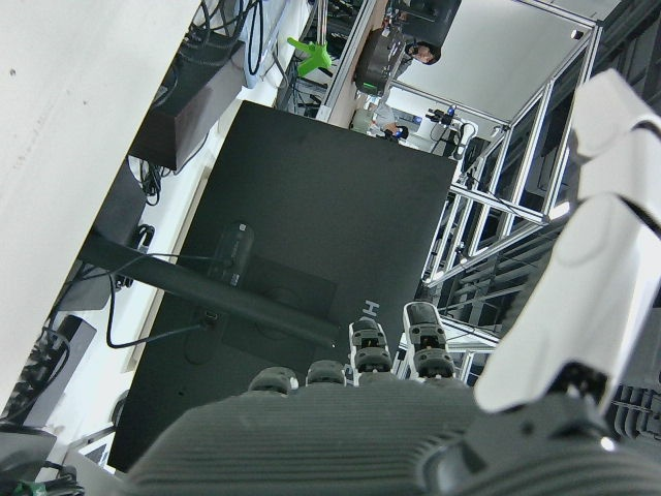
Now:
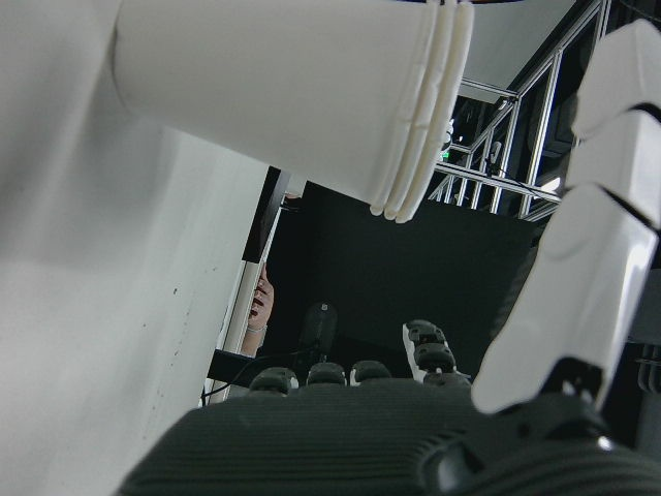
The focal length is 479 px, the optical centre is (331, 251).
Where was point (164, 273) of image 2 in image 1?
out of view
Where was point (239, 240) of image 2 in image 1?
[128, 102]
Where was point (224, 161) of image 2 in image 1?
out of view
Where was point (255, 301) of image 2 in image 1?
hidden
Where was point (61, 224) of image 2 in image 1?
out of view
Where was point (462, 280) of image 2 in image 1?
[378, 209]
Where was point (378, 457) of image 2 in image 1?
on the gripper
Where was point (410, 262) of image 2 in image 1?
[329, 189]
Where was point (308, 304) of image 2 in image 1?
[225, 222]
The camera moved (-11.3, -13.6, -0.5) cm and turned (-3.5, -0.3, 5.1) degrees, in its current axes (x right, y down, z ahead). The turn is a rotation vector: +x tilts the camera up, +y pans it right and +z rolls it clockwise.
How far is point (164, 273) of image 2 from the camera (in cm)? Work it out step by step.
In image 1: out of view, so can't triangulate
Depth: about 27.2 cm
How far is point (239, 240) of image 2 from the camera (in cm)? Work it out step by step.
In image 1: (128, 102)
Lens distortion: small
Without the rotation = (128, 102) rotated by (3.5, 0.3, -5.1) degrees = (113, 89)
Shift in y = 89 - 240 = -151 px
Pixels from centre = 89 - 251 = -162 px
Depth = (focal length * move down - pixels from centre * move ahead) / shift = (479 * (-13.6) - (-162) * (-0.5)) / (-151) = (-6514.4 - 81) / (-151) = -6595.4 / (-151) = 43.7 cm
